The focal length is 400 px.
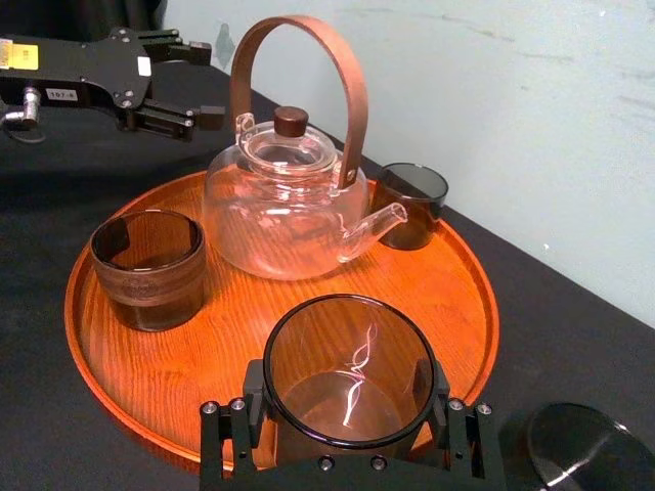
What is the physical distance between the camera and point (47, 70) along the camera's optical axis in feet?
0.911

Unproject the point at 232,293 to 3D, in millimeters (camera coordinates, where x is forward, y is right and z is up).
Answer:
(317, -76, -32)

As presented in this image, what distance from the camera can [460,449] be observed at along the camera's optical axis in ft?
0.468

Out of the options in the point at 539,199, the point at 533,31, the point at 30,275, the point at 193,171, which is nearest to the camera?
the point at 30,275

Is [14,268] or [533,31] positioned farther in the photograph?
[533,31]

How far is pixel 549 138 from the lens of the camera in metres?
0.377

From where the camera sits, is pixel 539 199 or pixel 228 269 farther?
pixel 539 199

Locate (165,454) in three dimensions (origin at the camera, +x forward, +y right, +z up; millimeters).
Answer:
(212, -87, -108)

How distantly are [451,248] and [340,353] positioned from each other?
23.6 centimetres

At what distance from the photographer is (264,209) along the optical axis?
0.985 feet

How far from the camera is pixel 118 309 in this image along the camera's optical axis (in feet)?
0.866

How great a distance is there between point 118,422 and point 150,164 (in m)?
0.320

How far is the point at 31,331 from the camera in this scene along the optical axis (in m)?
0.271

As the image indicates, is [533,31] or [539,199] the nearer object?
[533,31]

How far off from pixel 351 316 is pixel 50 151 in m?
0.442

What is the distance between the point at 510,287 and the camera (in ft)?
1.223

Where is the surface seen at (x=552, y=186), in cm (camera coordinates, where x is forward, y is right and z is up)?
(38.9, 21.6, 6.3)

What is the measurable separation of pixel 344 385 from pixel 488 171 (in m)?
0.327

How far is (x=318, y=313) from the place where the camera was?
0.608 ft

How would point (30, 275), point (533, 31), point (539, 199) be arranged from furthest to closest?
point (539, 199), point (533, 31), point (30, 275)

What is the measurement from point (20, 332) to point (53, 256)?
80 mm

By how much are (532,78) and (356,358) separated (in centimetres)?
32.5

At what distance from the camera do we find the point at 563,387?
29.2cm
